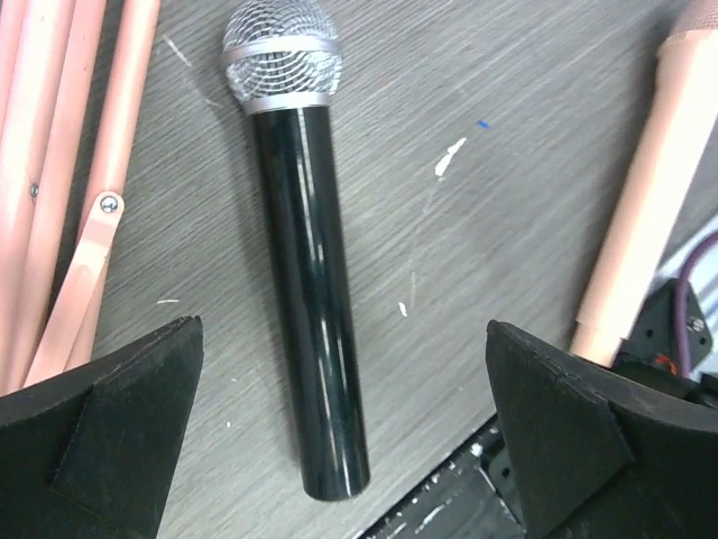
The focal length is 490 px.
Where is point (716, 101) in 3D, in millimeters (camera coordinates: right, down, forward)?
(217, -102, 295)

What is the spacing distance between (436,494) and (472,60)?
10.13 inches

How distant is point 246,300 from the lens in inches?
9.50

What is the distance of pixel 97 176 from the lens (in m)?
0.189

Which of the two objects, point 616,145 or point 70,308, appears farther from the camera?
point 616,145

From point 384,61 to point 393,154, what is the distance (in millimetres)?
48

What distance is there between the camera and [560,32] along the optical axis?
0.291 m

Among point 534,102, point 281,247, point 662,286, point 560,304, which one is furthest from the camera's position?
point 662,286

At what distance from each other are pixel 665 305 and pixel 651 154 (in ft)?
0.360

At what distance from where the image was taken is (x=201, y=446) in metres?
0.242

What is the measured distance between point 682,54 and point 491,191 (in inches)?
5.64

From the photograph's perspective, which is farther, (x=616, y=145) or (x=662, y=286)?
(x=662, y=286)

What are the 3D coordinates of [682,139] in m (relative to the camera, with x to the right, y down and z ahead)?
(0.198, -0.079, 0.297)

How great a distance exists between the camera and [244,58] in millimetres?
191

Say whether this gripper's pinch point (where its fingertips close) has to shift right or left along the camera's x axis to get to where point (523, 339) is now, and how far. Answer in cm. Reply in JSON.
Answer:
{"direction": "right", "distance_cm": 4.7}

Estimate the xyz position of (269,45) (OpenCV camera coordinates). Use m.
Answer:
(-0.035, -0.089, 0.191)

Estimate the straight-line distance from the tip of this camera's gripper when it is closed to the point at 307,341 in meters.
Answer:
0.078

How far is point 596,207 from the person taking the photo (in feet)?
1.042

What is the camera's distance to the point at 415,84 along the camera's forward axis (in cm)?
26.0

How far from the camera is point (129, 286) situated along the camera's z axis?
220 mm

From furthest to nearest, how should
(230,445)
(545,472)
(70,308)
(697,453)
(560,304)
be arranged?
(560,304) → (230,445) → (70,308) → (545,472) → (697,453)

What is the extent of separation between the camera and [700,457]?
0.197ft

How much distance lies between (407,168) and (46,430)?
221 millimetres

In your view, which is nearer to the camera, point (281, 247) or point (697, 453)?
point (697, 453)

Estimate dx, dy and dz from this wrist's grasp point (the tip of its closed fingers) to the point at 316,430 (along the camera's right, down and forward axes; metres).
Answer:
(-0.015, 0.058, 0.081)

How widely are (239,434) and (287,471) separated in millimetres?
36

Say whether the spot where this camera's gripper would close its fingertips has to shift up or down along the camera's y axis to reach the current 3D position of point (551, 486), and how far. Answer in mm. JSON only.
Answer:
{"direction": "down", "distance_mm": 28}
